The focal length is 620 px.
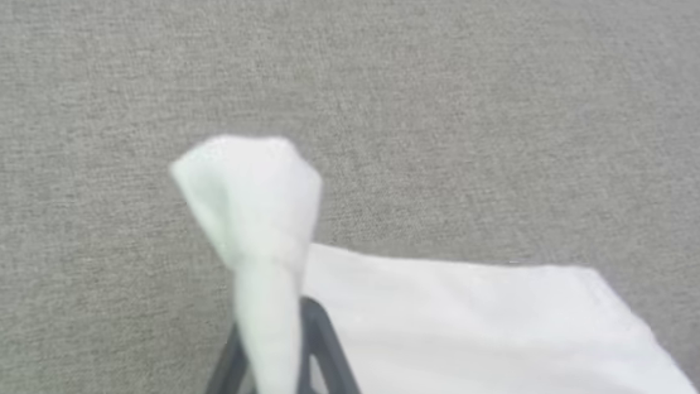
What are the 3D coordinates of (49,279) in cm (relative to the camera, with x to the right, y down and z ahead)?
(-8.9, 2.4, 17.6)

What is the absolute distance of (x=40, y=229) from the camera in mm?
183

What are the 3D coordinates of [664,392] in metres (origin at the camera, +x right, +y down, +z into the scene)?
(0.102, 0.063, 0.201)

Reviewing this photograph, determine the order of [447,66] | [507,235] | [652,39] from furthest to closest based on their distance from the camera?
[652,39] → [447,66] → [507,235]

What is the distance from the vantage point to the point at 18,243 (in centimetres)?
17.9

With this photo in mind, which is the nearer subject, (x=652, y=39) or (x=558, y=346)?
(x=558, y=346)

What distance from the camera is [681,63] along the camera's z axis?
12.34 inches

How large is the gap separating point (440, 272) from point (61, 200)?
4.90 inches

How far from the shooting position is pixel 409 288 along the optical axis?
7.85 inches

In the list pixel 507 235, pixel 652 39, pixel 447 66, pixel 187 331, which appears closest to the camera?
pixel 187 331

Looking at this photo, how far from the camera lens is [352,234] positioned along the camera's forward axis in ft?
0.690

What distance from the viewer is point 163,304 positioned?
0.597 feet

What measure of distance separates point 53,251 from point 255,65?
0.339ft

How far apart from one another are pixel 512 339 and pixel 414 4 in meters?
0.157

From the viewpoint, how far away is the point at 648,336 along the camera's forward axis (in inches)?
8.46

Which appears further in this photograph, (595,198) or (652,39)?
(652,39)

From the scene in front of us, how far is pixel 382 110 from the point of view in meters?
0.244

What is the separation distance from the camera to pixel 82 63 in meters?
0.219

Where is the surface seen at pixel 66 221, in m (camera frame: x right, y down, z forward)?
(-0.088, 0.007, 0.186)

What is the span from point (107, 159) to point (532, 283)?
0.148 meters

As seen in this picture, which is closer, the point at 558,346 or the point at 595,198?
the point at 558,346

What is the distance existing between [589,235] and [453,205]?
5.6cm

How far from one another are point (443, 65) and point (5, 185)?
6.82 inches
